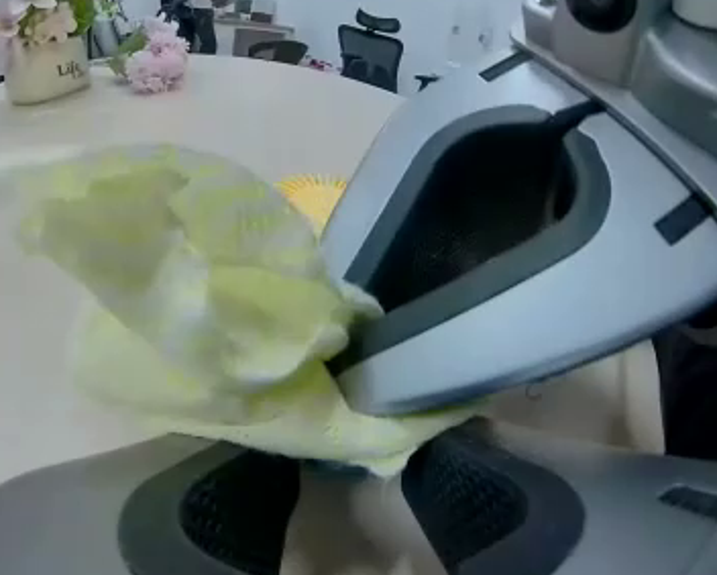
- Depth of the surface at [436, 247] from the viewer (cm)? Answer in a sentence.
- The range from the camera to the surface at [436, 247] is 10.4 centimeters.
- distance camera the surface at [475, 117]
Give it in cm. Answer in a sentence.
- From the lens, the surface at [475, 117] is about 9.1 centimeters away.
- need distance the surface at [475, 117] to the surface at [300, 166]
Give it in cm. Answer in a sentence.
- Going straight from the surface at [475, 117] to the surface at [300, 166] covers 20.3 centimeters.
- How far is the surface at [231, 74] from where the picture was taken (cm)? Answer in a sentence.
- From where the picture was taken, the surface at [231, 74] is about 47.6 centimeters away.
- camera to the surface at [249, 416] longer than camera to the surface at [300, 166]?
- Nope.
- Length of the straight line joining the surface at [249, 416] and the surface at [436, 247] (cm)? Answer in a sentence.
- The distance separating the surface at [249, 416] and the surface at [436, 247] is roughly 7.8 centimeters.
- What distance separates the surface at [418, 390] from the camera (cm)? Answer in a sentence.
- From the look of it, the surface at [418, 390] is 7.8 centimeters from the camera.
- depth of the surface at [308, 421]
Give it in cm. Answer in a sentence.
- The surface at [308, 421] has a depth from the camera of 7.6 centimeters.
